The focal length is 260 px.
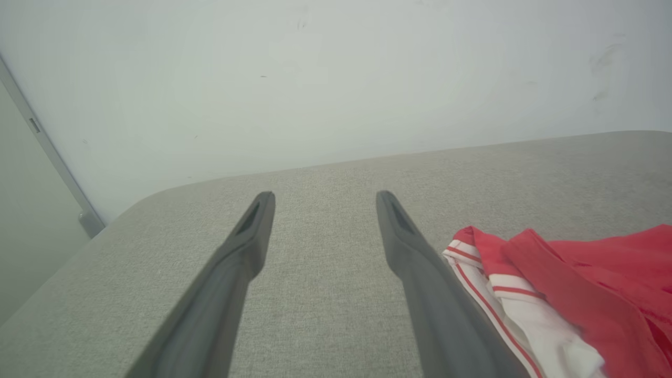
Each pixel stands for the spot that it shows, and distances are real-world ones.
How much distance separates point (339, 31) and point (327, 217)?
0.447m

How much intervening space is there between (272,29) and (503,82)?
1.879 ft

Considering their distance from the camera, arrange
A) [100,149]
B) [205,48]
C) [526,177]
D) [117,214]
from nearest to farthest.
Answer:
[526,177] → [205,48] → [100,149] → [117,214]

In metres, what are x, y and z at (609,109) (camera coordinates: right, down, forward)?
(0.758, -0.193, 0.668)

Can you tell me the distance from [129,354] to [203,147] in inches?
22.26

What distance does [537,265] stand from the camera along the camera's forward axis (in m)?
0.178

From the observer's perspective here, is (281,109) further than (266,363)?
Yes

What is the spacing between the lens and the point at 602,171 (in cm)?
34.7

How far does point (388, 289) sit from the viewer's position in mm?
232

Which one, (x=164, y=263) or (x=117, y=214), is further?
(x=117, y=214)

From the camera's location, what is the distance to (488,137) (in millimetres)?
696

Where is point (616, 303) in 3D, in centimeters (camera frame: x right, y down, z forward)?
(16.4, 7.3, 13.9)

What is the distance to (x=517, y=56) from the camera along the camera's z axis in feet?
1.980

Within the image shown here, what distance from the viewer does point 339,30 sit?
56.8 centimetres

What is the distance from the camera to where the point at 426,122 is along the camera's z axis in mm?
670

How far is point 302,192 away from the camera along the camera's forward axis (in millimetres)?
404

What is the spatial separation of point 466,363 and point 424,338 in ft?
0.042

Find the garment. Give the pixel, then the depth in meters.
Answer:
[567,293], 0.162 meters
